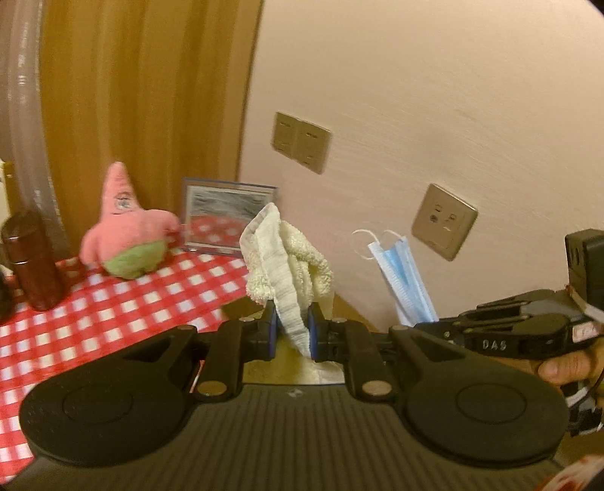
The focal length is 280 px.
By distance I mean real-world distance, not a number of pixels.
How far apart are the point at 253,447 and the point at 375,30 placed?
507 millimetres

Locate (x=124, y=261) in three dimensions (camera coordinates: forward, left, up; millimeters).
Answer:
(500, 348, -46)

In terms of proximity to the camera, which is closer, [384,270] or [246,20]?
[384,270]

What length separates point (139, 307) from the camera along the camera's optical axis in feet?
1.62

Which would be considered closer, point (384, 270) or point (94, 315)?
point (384, 270)

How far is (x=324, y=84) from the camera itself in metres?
0.47

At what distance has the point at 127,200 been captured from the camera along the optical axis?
0.53 metres

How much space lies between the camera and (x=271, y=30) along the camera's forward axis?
0.53 m

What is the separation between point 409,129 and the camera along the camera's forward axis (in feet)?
1.22

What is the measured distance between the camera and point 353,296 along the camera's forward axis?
1.825 ft

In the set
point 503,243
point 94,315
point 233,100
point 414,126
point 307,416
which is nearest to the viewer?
point 307,416

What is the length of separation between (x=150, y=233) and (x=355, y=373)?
568mm

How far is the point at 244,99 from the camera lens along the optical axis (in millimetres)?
655

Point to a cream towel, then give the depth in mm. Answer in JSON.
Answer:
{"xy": [286, 264], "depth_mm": 138}

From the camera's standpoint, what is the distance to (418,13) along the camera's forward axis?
0.937 ft

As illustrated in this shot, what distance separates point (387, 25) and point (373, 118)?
0.535ft

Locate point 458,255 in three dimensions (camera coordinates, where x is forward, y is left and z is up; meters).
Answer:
(0.363, -0.240, -0.024)

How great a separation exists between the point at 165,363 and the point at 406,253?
0.740 feet
